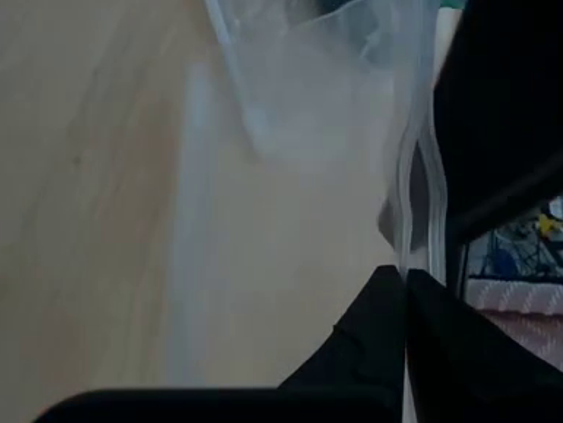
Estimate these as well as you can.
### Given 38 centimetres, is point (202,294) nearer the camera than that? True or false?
True

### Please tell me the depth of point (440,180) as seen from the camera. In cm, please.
Approximately 11.1 centimetres

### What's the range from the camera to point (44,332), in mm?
Approximately 183 millimetres

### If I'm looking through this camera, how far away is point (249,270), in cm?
Approximately 25.0 centimetres

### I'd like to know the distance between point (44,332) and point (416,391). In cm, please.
Approximately 14.6 centimetres

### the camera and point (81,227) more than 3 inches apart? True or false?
True

